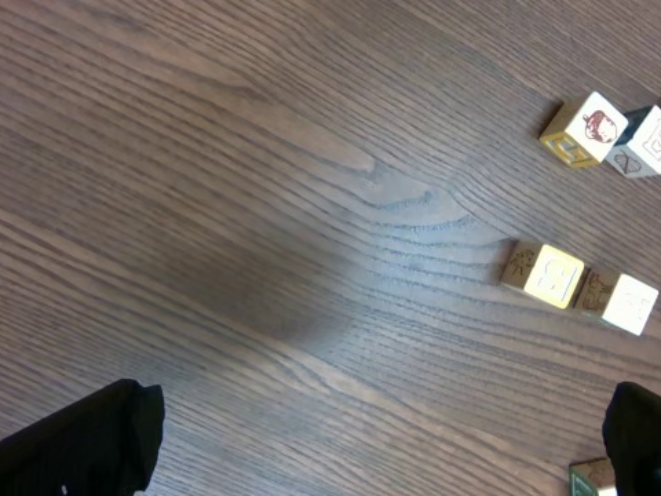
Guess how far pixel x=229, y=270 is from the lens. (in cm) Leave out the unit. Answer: 26.5
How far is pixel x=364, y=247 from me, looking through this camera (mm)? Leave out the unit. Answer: 271
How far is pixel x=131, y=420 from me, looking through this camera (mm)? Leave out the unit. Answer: 91
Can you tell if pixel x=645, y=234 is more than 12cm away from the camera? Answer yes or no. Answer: yes
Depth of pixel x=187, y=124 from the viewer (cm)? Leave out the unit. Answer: 25.7
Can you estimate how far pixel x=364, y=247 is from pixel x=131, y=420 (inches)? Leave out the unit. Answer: 7.6
